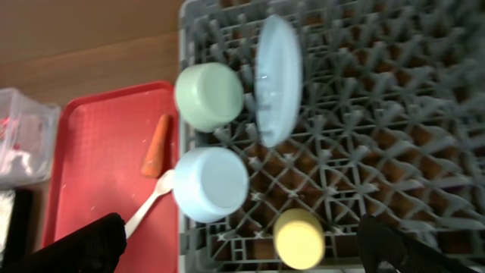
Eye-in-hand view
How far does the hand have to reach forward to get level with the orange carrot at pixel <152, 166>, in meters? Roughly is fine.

0.32 m.

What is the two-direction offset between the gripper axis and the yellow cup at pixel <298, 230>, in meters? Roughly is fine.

Right by 0.07 m and down by 0.16 m.

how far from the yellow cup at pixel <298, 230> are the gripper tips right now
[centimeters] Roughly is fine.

23 cm.

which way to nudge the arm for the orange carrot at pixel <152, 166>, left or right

Left.

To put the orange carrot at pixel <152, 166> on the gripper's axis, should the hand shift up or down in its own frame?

Down.

